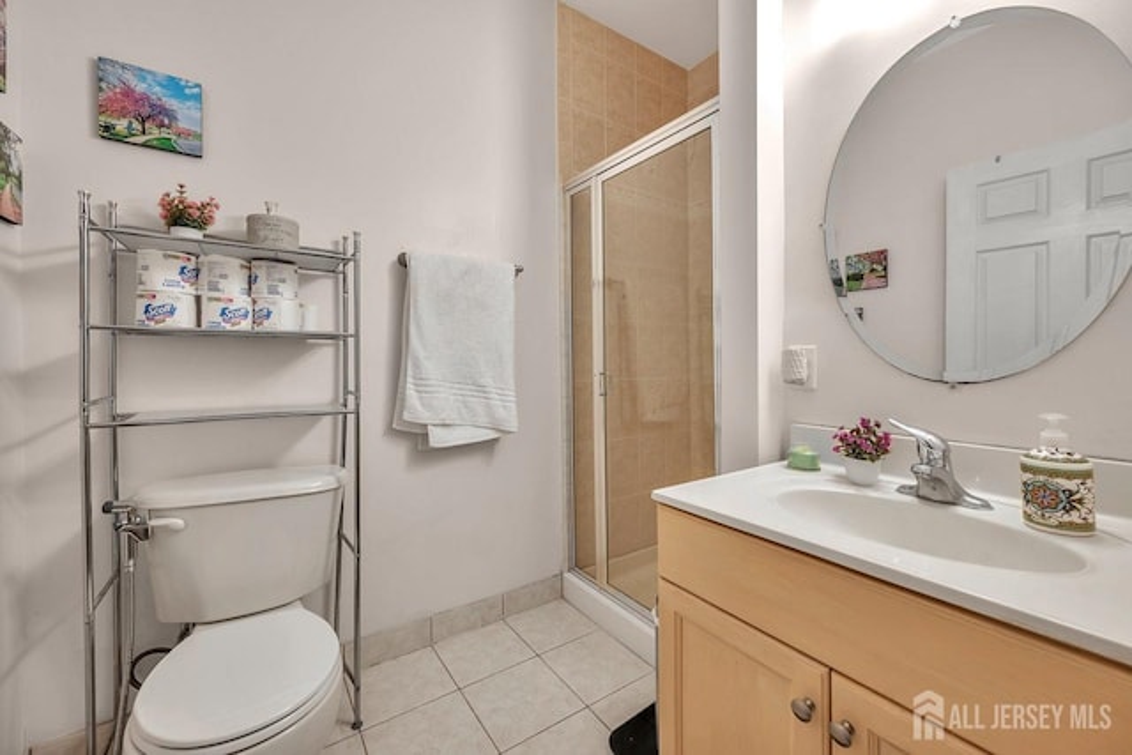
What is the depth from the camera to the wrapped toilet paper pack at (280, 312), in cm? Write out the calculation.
Edge pixels: (252, 314), (302, 314)
True span across the view ≈ 13.6 cm
Span in pixels = 302 − 252 = 50 px
Focal length ≈ 470 px
Depth = focal length × true span ÷ span in pixels = 470 × 13.6 ÷ 50 = 127.8 cm
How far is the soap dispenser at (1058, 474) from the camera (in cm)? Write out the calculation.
Edge pixels: (1059, 413), (1058, 534)
True span across the view ≈ 19.6 cm
Span in pixels = √((1059 − 1058)² + (534 − 413)²) = 121 px
Depth = focal length × true span ÷ span in pixels = 470 × 19.6 ÷ 121 = 76.1 cm
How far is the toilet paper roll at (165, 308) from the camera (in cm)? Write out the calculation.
Edge pixels: (135, 308), (197, 311)
True span across the view ≈ 15.1 cm
Span in pixels = √((197 − 135)² + (311 − 308)²) = 62 px
Depth = focal length × true span ÷ span in pixels = 470 × 15.1 ÷ 62 = 114.5 cm
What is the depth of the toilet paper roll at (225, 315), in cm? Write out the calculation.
Edge pixels: (199, 312), (252, 314)
True span across the view ≈ 13.5 cm
Span in pixels = √((252 − 199)² + (314 − 312)²) = 53 px
Depth = focal length × true span ÷ span in pixels = 470 × 13.5 ÷ 53 = 119.7 cm
